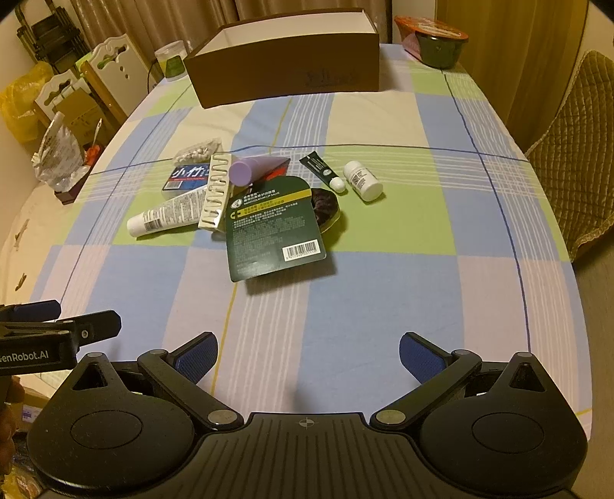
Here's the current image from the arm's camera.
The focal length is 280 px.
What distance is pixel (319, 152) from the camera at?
I'd estimate 14 inches.

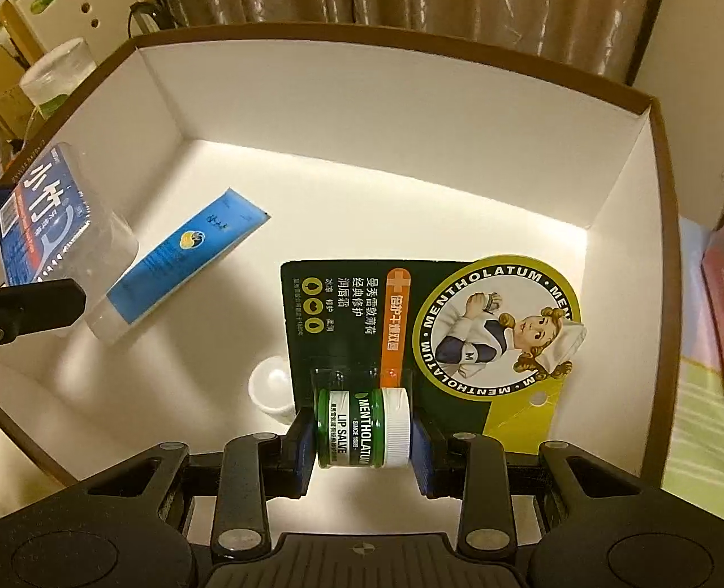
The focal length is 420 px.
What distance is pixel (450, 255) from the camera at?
I'd estimate 10 inches.

